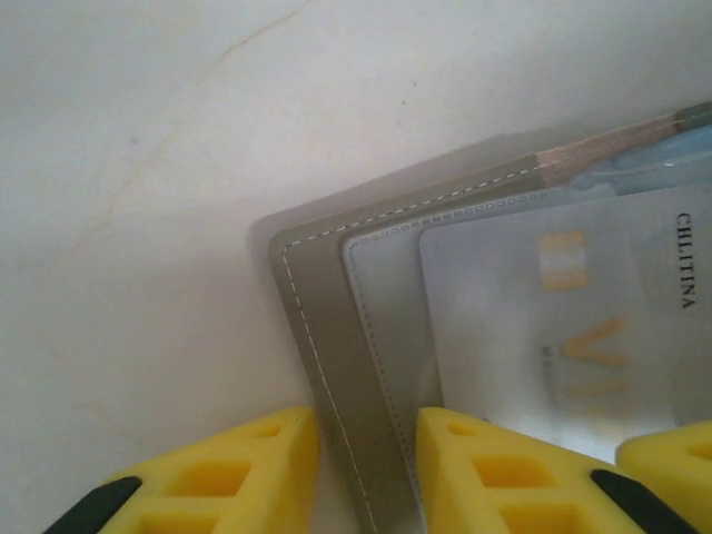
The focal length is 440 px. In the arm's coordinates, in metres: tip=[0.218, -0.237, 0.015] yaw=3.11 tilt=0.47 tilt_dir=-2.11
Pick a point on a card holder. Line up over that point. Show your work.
Card holder: at (334, 334)
Where the gripper would land: (362, 427)
Offset right in the picture ≈ -0.006 m
Offset up in the picture ≈ 0.021 m
Picture right, in the arm's axes = (cos(yaw), sin(yaw)) = (cos(3.11), sin(3.11)) = (-1.000, 0.032)
Picture up, in the arm's axes = (-sin(yaw), cos(yaw)) = (-0.032, -1.000)
Move = offset right * picture right + offset up * picture up = -0.006 * (-1.000, 0.032) + 0.021 * (-0.032, -1.000) = (0.005, -0.021) m
New position = tip + move = (0.218, -0.237) + (0.005, -0.021) = (0.223, -0.258) m
Length of the move = sqrt(0.005^2 + (-0.021)^2) = 0.022 m
Lined up already (within 0.02 m)? 0.022 >= 0.02, so no
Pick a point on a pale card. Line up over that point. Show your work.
Pale card: at (534, 323)
Where the gripper would land: (362, 427)
Offset right in the picture ≈ 0.039 m
Offset up in the picture ≈ 0.021 m
Picture right, in the arm's axes = (cos(yaw), sin(yaw)) = (cos(3.11), sin(3.11)) = (-1.000, 0.032)
Picture up, in the arm's axes = (-sin(yaw), cos(yaw)) = (-0.032, -1.000)
Move = offset right * picture right + offset up * picture up = 0.039 * (-1.000, 0.032) + 0.021 * (-0.032, -1.000) = (-0.040, -0.020) m
New position = tip + move = (0.218, -0.237) + (-0.040, -0.020) = (0.178, -0.257) m
Length of the move = sqrt((-0.040)^2 + (-0.020)^2) = 0.045 m
Lined up already (within 0.02 m)? 0.045 >= 0.02, so no
